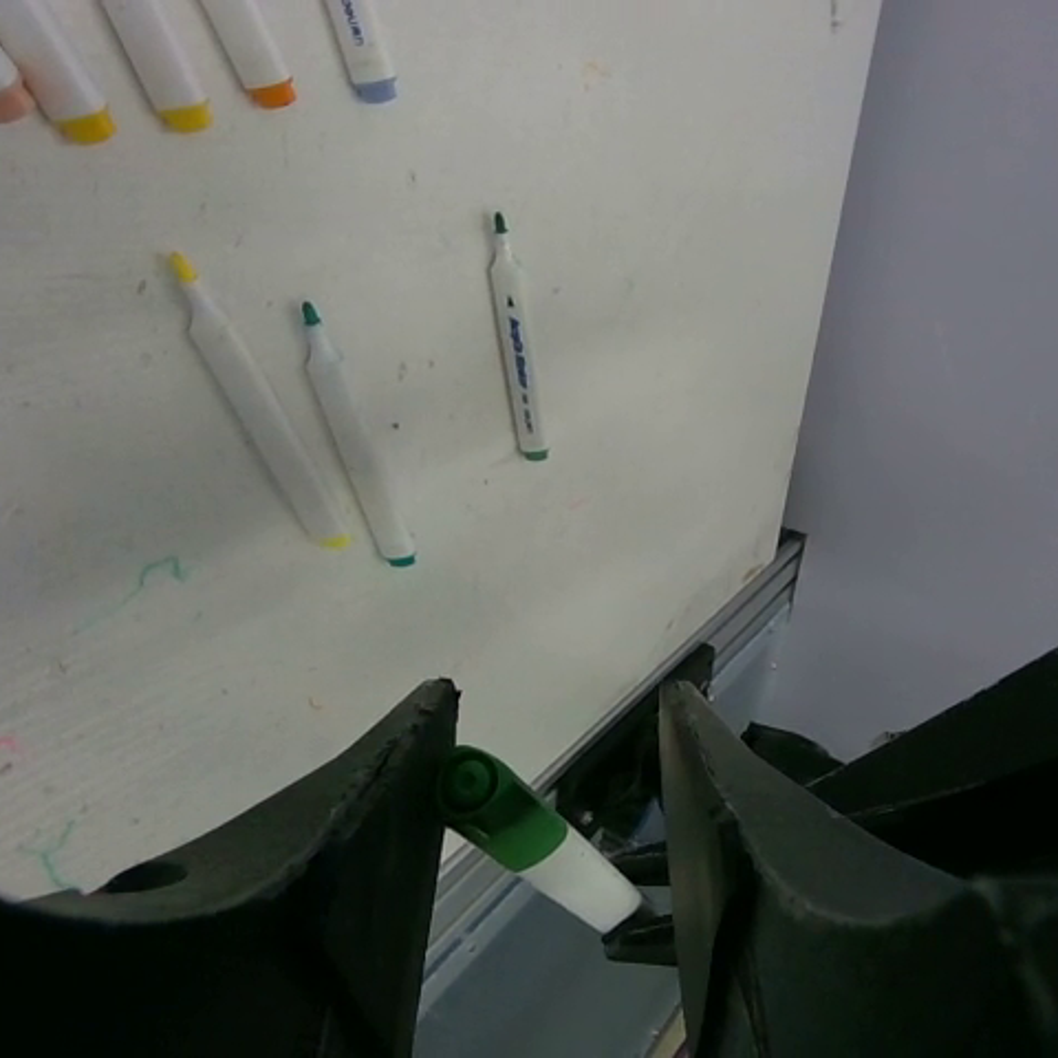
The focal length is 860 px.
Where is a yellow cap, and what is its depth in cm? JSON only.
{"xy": [95, 126], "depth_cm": 19.2}
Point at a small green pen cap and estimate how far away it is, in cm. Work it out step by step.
Location: (492, 805)
Edges: (470, 838), (522, 780)
Apparent size = sqrt((522 - 470)**2 + (838 - 780)**2) = 78 px
Actual size ~ 1.2 cm
Distance from the camera = focal length * actual size / apparent size = 860 * 1.2 / 78 = 13.2 cm
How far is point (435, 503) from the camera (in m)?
0.351
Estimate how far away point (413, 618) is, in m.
0.363
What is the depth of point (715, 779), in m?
0.095
